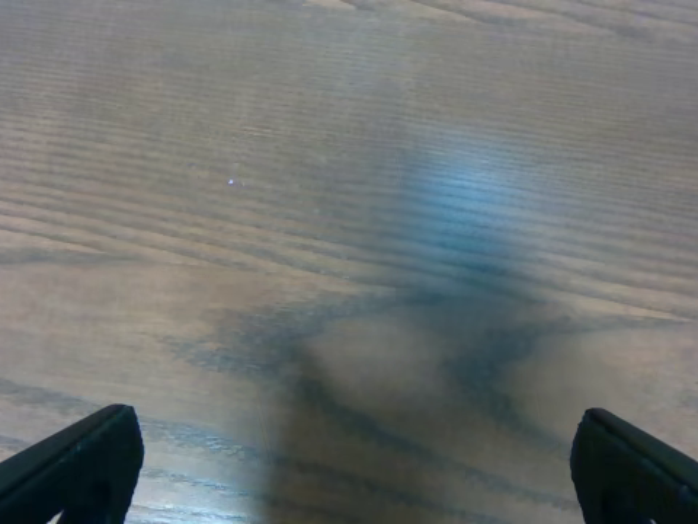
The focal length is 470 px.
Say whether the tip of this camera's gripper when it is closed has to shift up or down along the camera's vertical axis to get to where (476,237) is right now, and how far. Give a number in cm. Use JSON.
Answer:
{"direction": "up", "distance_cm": 4.5}

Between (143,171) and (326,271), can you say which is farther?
(143,171)

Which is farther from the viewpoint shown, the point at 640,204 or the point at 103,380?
the point at 640,204

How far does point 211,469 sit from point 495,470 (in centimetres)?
11.1

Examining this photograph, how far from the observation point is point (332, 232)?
227mm

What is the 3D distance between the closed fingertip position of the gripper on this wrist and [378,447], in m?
0.101

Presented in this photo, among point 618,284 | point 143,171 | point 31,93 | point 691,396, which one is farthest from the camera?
point 31,93

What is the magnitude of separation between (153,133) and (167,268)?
0.081 m

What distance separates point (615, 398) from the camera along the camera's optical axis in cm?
19.5

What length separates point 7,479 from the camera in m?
0.064

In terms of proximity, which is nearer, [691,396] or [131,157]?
[691,396]

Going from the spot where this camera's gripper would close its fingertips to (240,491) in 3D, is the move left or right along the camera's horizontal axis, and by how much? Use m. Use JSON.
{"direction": "left", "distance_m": 0.041}

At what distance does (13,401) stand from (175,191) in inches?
4.51

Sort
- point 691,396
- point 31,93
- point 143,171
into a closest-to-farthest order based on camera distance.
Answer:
point 691,396 < point 143,171 < point 31,93

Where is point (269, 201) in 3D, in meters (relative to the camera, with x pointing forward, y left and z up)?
(0.234, 0.039, 0.030)

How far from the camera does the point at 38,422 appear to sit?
19.1 centimetres

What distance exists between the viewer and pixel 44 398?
195mm

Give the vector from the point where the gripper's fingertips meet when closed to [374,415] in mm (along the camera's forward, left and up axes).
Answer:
(97, -11, -29)

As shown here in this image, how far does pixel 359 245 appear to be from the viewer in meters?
0.224

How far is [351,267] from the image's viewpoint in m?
0.219

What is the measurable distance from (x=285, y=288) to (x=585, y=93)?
0.655 feet

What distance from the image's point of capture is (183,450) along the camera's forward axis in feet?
0.614

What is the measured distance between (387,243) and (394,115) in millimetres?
78

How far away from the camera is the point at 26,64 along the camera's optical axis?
0.272m

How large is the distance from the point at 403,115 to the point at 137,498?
0.712 ft

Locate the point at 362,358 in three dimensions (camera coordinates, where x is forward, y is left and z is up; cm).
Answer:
(20.2, -0.6, -4.1)

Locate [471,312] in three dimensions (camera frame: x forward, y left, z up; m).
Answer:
(0.210, -0.055, -0.022)
